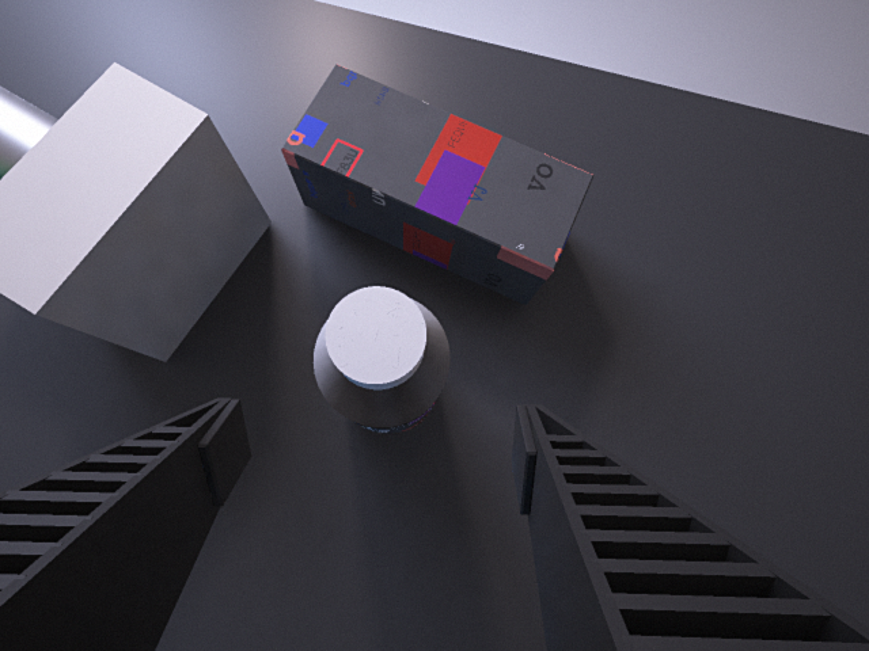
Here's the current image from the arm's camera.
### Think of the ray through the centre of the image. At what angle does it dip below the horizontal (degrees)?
~75 degrees

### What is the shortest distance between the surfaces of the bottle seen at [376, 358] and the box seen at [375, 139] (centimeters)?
~5.0 centimetres

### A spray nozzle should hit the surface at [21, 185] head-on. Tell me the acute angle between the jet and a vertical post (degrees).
~0 degrees

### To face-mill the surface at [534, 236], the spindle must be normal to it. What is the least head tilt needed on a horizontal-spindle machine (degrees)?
~90 degrees

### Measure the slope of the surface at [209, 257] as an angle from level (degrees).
~90 degrees

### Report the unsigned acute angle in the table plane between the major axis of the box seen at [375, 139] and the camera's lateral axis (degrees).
~25 degrees

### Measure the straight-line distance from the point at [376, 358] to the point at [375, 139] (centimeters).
~13.8 centimetres

